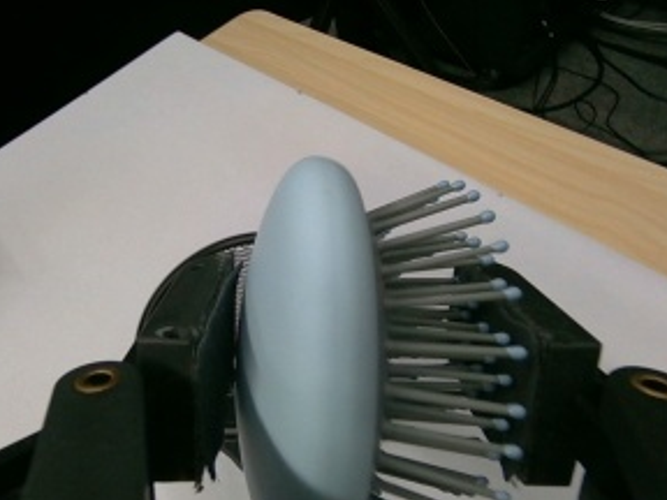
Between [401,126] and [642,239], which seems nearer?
[642,239]

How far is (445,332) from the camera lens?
0.295 ft

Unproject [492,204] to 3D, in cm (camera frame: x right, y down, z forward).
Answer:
(10.0, -2.9, 33.0)

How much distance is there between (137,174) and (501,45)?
3.792 ft

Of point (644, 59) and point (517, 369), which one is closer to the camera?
point (517, 369)

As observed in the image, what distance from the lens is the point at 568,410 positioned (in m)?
0.077

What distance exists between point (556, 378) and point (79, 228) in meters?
0.389

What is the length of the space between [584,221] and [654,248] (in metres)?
0.041

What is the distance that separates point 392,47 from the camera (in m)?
1.463

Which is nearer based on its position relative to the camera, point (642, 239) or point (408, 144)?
point (642, 239)

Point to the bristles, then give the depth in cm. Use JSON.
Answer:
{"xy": [445, 325], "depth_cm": 9.3}

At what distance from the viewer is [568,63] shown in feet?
4.656

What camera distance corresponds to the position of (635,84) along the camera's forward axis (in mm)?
1335

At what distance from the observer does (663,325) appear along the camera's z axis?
0.269 meters

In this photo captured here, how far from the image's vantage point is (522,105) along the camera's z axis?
1.352 meters

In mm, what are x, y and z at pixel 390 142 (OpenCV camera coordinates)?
(41, -80, 380)

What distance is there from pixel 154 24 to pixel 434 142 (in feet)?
2.541

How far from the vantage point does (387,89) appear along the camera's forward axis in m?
0.447
